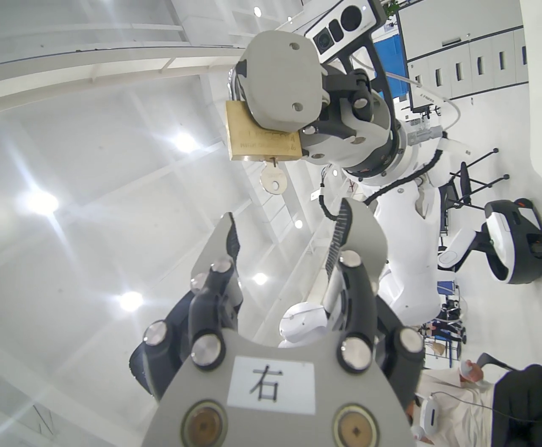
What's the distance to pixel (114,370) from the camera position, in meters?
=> Roughly 2.539 meters from the viewpoint.
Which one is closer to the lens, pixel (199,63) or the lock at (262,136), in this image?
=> Pretty sure it's the lock at (262,136).
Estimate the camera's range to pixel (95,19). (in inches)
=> That's 90.6 inches.
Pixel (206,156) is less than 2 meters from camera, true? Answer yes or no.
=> No.
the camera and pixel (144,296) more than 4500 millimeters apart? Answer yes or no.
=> No.
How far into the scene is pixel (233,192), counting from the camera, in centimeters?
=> Roughly 402.1 centimeters from the viewpoint.
